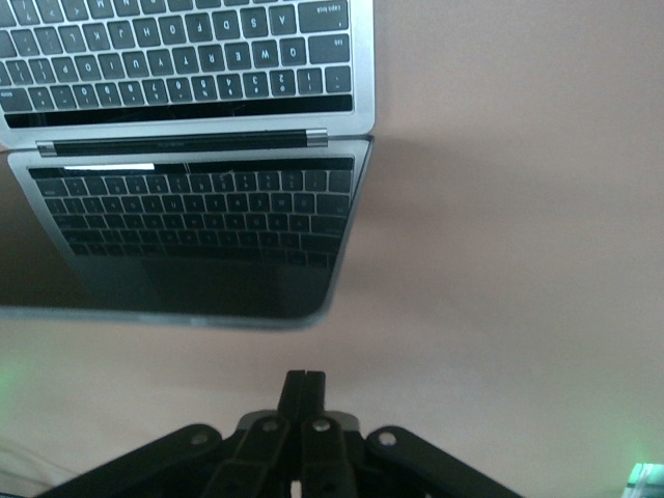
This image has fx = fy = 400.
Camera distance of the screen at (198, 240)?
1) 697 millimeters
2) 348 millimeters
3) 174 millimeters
3
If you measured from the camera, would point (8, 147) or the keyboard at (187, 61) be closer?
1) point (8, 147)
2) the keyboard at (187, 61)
2
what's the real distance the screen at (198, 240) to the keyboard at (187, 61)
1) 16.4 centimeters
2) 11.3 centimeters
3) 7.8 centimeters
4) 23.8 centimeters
1
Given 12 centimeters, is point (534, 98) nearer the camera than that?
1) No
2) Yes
1
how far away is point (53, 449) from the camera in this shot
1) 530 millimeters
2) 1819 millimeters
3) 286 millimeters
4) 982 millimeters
1
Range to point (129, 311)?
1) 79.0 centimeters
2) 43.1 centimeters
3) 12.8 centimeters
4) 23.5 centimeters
3
